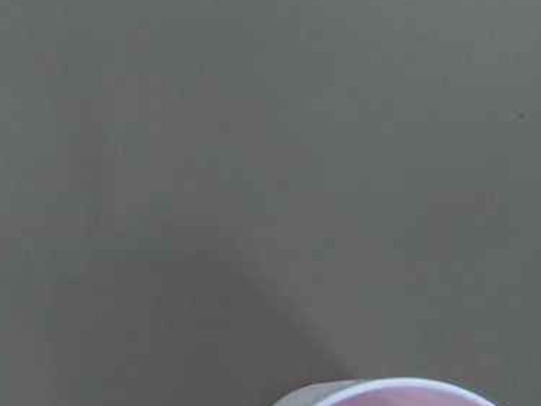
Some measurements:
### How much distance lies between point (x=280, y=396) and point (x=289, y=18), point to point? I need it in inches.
5.2

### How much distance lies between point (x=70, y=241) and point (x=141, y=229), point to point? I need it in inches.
1.0

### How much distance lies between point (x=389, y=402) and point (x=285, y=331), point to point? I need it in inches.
1.6

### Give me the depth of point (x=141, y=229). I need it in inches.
9.0

